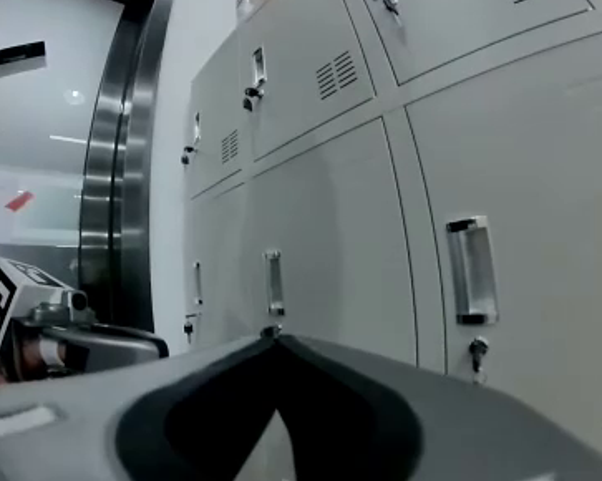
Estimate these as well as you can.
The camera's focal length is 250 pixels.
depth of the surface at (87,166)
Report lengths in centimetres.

The camera is 63.1 cm from the surface at (87,166).

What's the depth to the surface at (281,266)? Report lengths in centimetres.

41.5 cm, roughly.

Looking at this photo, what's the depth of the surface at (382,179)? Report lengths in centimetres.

Estimated at 29.9 cm.

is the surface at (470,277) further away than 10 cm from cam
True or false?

true

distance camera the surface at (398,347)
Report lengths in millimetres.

Looks like 286 mm.

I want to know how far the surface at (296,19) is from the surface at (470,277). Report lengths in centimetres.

Straight line: 53.3 cm.

